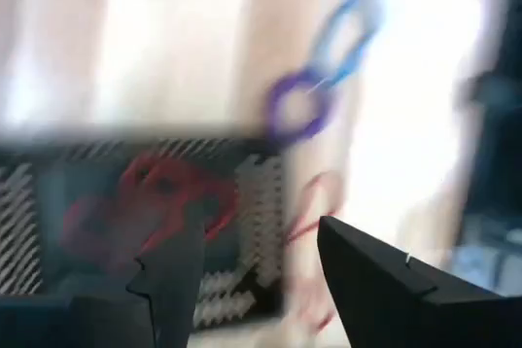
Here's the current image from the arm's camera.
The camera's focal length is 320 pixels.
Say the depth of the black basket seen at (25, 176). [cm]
18.3
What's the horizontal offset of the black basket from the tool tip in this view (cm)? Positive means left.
+13.4
